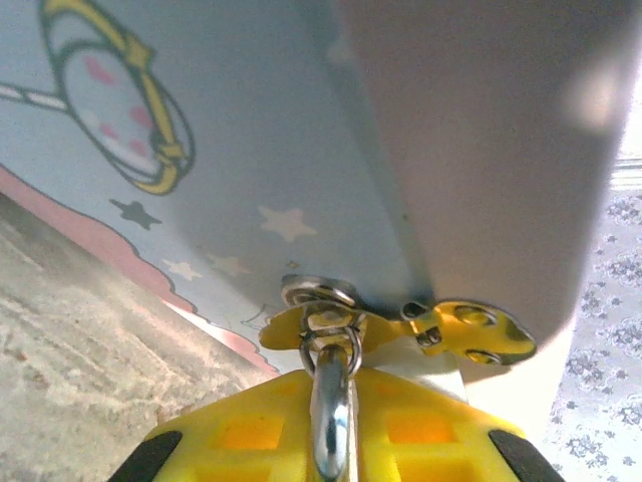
point column 43, row 261 distance to camera = 0.07 metres
camera depth of point column 619, row 334 = 0.61 metres
estimated depth of point column 117, row 392 = 0.08 metres
distance between point column 627, row 446 and point column 43, row 261 = 0.72 metres
estimated depth of point column 305, row 292 = 0.08 metres
sensor-to-point column 147, row 299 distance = 0.09 metres
point column 289, row 399 depth (from camera) = 0.07 metres
